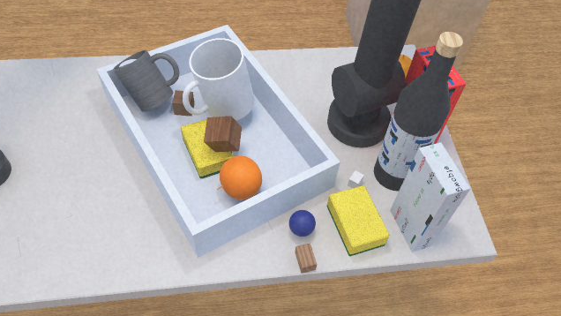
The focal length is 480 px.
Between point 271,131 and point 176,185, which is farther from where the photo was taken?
point 271,131

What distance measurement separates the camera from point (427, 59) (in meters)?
0.775

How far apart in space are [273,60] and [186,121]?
0.778 ft

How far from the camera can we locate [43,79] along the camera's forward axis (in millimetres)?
957

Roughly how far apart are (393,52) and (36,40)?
196.9 centimetres

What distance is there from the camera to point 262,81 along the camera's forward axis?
890 millimetres

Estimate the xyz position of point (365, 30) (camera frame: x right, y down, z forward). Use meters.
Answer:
(0.127, -0.190, 0.731)

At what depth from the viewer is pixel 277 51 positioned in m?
1.035

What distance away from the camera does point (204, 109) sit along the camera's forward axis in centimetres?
84.4

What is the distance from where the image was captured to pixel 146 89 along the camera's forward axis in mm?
856

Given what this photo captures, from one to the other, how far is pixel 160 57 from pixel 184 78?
0.393ft

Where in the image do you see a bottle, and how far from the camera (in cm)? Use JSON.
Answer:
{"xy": [417, 115], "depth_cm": 69.0}

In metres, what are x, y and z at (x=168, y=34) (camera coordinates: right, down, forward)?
(-0.516, -0.564, 2.279)

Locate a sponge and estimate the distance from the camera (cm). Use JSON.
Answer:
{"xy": [202, 152], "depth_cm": 82.4}

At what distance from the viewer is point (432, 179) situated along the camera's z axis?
0.658m

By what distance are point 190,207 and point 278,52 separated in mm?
410

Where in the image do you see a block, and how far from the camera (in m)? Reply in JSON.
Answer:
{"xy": [305, 258], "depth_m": 0.731}

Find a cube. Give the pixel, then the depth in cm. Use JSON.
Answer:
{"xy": [179, 105], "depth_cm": 89.3}

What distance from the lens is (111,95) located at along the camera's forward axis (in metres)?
0.839
